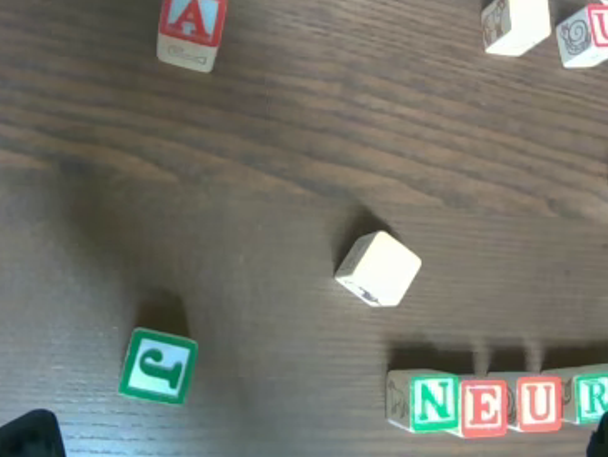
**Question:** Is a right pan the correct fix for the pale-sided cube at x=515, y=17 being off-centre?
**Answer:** yes

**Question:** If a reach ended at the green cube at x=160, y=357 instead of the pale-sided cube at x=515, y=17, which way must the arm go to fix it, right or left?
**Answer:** right

